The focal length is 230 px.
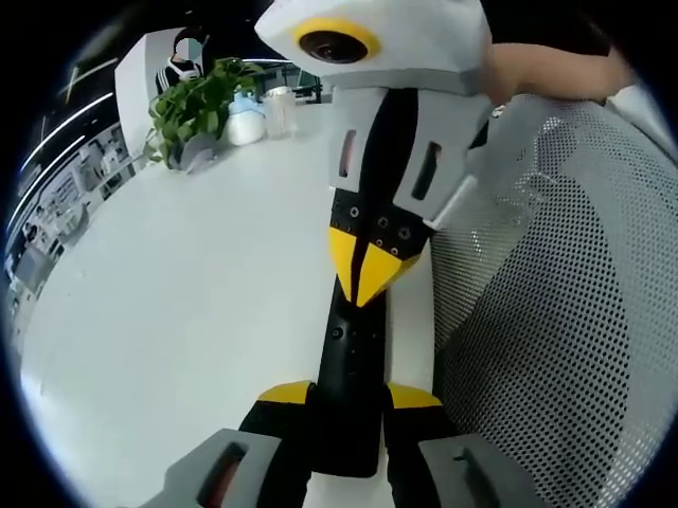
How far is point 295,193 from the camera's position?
12.45 inches

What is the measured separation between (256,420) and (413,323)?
0.442 ft

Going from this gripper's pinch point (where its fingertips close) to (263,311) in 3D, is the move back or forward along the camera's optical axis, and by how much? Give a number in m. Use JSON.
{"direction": "forward", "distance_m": 0.064}

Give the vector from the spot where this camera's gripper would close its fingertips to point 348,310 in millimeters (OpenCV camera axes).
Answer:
(2, -17, 39)

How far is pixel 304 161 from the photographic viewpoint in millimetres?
396

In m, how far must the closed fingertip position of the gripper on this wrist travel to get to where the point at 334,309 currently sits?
0.05

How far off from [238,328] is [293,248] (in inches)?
4.15

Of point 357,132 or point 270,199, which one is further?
point 270,199

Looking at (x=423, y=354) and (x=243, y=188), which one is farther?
(x=243, y=188)

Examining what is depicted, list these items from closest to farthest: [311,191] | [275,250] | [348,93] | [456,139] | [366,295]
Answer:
[456,139]
[348,93]
[366,295]
[275,250]
[311,191]

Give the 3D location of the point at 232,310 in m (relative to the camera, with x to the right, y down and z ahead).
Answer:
(-0.108, 0.042, 0.187)

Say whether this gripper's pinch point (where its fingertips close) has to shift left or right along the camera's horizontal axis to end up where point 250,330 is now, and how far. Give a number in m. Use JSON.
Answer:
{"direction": "left", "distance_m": 0.082}

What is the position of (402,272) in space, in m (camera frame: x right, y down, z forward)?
(0.032, 0.004, 0.131)

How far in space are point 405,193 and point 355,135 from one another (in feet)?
0.15

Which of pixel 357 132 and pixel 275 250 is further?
pixel 275 250

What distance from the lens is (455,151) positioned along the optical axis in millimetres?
79

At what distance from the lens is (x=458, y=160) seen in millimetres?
80

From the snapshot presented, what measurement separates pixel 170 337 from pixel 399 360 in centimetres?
20.9

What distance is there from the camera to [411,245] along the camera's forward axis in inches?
4.52

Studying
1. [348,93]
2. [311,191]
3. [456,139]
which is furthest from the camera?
[311,191]

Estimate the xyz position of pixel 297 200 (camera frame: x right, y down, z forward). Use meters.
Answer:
(-0.072, -0.092, 0.302)

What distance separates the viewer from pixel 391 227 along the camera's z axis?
4.58 inches

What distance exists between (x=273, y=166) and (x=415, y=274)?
13.65 inches

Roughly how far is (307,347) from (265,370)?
0.129 feet

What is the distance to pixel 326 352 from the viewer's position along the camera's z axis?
0.476 feet

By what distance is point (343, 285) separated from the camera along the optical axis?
15.9 centimetres

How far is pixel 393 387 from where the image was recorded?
100 millimetres
